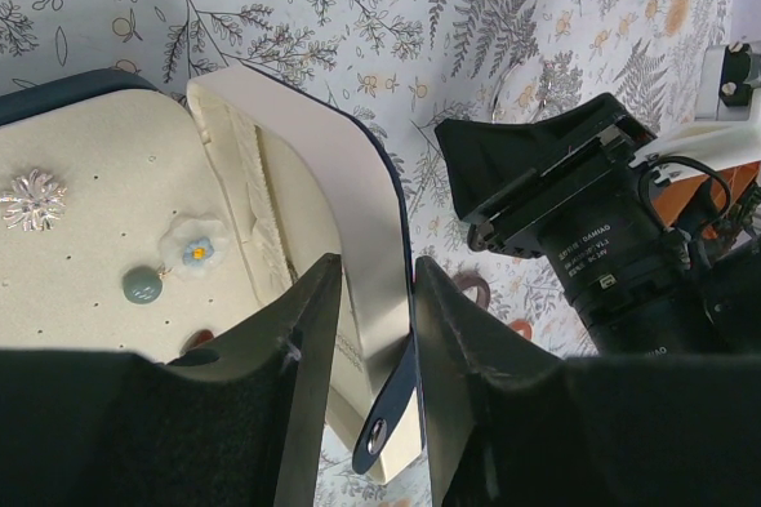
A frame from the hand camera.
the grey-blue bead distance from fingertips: 11 cm
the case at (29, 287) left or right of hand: left
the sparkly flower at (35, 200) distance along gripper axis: 3 cm
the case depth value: 18 cm
